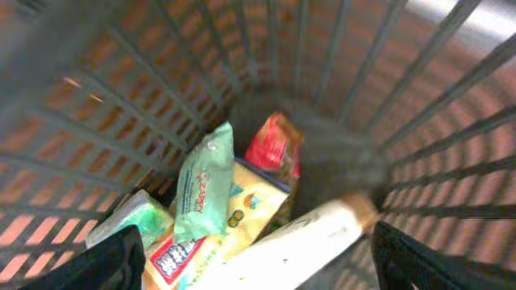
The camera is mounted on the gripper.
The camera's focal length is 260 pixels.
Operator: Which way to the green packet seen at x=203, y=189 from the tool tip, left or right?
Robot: left
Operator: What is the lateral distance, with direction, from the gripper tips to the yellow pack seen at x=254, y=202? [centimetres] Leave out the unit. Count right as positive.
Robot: -0.5
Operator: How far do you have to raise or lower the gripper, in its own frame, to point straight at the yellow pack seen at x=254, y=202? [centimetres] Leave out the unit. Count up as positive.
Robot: -11.5
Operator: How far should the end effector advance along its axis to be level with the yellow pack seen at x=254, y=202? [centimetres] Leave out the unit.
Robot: 16.6
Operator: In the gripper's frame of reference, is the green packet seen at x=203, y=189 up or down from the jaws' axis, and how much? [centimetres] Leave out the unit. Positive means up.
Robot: -9.4
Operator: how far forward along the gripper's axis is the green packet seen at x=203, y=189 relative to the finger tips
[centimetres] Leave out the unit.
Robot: 16.1
